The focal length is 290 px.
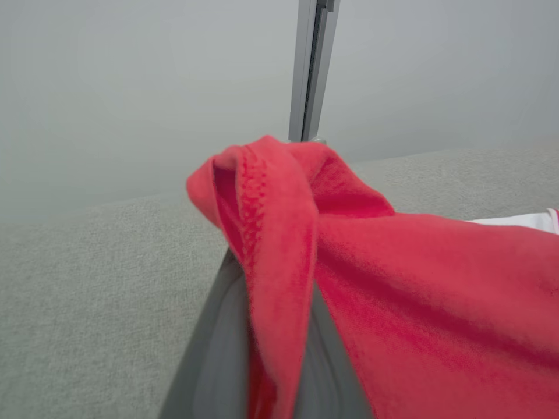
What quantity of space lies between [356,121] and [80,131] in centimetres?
50.7

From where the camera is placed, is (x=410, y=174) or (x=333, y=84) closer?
(x=410, y=174)

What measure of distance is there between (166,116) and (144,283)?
1.199ft

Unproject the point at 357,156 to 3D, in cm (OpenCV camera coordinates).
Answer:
(17.5, -11.9, 63.8)

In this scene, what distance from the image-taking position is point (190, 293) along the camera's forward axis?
18.8 centimetres

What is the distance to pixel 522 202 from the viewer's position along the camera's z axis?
0.881 feet

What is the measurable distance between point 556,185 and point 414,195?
0.166 m

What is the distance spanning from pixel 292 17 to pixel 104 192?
46.7 centimetres

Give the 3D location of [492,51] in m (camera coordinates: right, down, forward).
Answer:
(0.406, -0.302, 0.527)

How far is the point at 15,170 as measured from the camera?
1.552 feet

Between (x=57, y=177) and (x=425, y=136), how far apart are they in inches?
29.81

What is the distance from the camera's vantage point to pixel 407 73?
524mm

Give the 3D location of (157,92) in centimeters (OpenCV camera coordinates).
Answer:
(-19.7, -18.9, 44.6)

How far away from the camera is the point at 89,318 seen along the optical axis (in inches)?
6.85

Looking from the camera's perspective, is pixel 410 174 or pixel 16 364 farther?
pixel 410 174

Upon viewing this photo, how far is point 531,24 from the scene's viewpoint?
0.505 meters

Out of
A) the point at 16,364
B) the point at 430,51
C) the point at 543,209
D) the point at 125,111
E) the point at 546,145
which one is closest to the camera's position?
the point at 16,364

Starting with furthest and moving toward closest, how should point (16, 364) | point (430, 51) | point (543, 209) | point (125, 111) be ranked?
point (430, 51), point (125, 111), point (543, 209), point (16, 364)

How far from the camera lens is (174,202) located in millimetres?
265

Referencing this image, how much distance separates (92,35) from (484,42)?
0.658 m

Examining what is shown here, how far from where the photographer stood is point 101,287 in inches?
7.52

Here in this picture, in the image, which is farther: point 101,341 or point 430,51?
point 430,51

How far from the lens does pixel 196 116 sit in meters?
0.488
